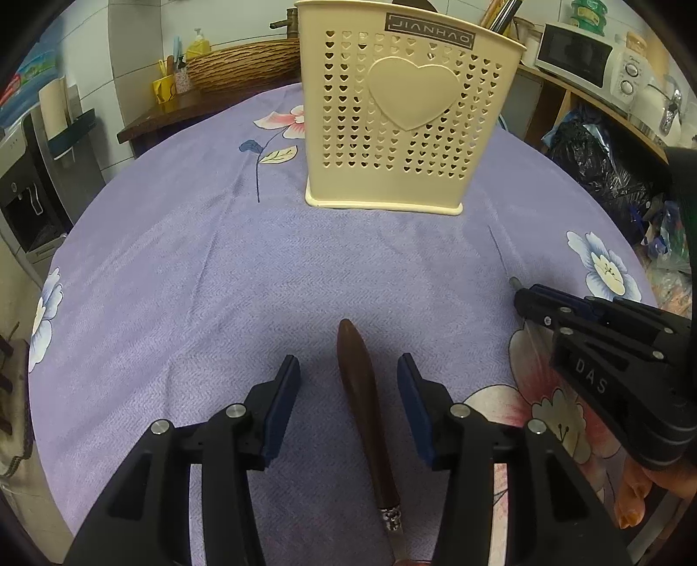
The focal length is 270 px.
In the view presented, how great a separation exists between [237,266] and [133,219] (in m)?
0.145

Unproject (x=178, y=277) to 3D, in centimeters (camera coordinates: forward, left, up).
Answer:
(15.1, 11.2, 1.0)

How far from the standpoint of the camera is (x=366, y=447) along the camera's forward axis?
0.103 m

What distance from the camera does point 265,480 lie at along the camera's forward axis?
0.093m

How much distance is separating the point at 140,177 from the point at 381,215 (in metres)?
0.298

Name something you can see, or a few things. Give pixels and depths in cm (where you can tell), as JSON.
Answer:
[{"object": "brown wooden-handled utensil", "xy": [359, 392], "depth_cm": 11.4}, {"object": "woven basket", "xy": [244, 65]}, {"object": "cream perforated utensil holder", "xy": [404, 122], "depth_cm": 14.1}, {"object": "microwave", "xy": [574, 54]}, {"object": "purple floral cloth", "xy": [174, 261], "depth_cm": 15.9}, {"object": "black bag", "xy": [600, 165]}]

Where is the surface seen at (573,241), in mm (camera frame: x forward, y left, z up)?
(210, -244, 56)

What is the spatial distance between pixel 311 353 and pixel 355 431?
45mm

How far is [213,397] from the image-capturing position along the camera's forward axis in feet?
0.369

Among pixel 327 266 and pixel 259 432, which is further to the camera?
pixel 327 266

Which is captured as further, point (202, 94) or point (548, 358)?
point (202, 94)

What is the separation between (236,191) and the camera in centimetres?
20.5

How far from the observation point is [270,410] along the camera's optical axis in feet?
0.253

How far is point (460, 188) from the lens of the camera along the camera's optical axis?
188 millimetres

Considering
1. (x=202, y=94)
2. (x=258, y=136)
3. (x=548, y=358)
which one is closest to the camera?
(x=548, y=358)

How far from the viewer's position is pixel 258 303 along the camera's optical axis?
14.6 cm

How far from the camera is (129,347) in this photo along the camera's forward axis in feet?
0.392

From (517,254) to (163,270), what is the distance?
0.270 m
